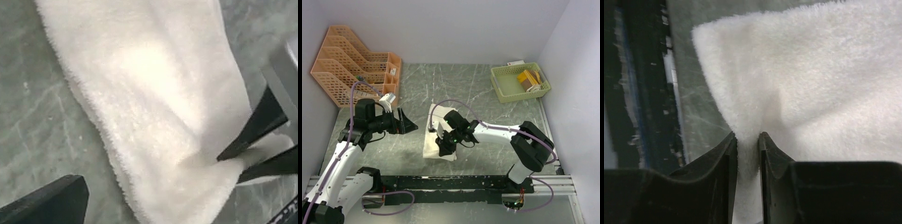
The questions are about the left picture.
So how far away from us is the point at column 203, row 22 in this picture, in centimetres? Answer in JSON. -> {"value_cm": 36.5}
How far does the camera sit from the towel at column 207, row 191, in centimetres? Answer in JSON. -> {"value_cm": 31.7}
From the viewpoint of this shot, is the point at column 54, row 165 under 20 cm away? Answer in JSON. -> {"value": false}
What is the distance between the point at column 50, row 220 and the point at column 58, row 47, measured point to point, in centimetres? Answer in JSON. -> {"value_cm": 18.5}
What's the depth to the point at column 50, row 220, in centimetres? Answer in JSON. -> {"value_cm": 12.2}
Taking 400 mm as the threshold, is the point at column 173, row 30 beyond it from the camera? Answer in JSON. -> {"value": false}
